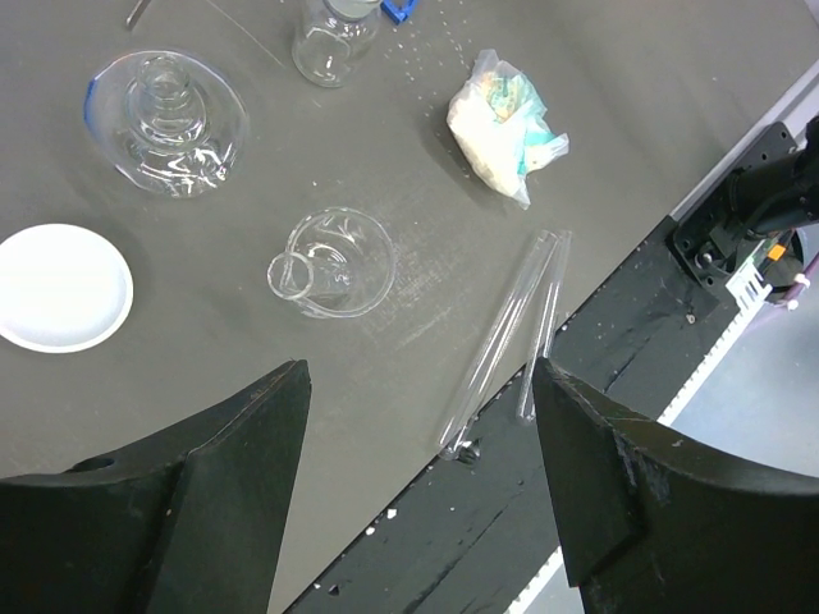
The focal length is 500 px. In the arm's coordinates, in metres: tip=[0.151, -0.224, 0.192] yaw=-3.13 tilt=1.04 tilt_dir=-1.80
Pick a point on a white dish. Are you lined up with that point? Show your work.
White dish: pixel (67, 284)
Spot straight below the gripper: (319, 370)
Offset right in the picture: about -0.135 m
Offset up in the picture: about 0.046 m
Picture right, in the arm's axes = (cos(yaw), sin(yaw)) = (cos(-3.13), sin(-3.13)) = (-1.000, -0.012)
Picture up, in the arm's axes = (-sin(yaw), cos(yaw)) = (0.012, -1.000)
Move = offset right * picture right + offset up * picture up = -0.135 * (-1.000, -0.012) + 0.046 * (0.012, -1.000) = (0.136, -0.044) m
New position = tip + move = (0.151, -0.224) + (0.136, -0.044) = (0.287, -0.268) m
Length of the move = sqrt(0.136^2 + (-0.044)^2) = 0.143 m
Lined up (within 0.02 m)? 0.143 >= 0.02, so no
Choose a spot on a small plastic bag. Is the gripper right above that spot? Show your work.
Small plastic bag: pixel (504, 137)
Spot straight below the gripper: (319, 370)
Offset right in the picture: about 0.114 m
Offset up in the picture: about 0.155 m
Picture right, in the arm's axes = (cos(yaw), sin(yaw)) = (cos(-3.13), sin(-3.13)) = (-1.000, -0.012)
Picture up, in the arm's axes = (-sin(yaw), cos(yaw)) = (0.012, -1.000)
Move = offset right * picture right + offset up * picture up = 0.114 * (-1.000, -0.012) + 0.155 * (0.012, -1.000) = (-0.112, -0.156) m
New position = tip + move = (0.151, -0.224) + (-0.112, -0.156) = (0.039, -0.380) m
Length of the move = sqrt((-0.112)^2 + (-0.156)^2) = 0.192 m
Lined up (within 0.02 m)? 0.192 >= 0.02, so no
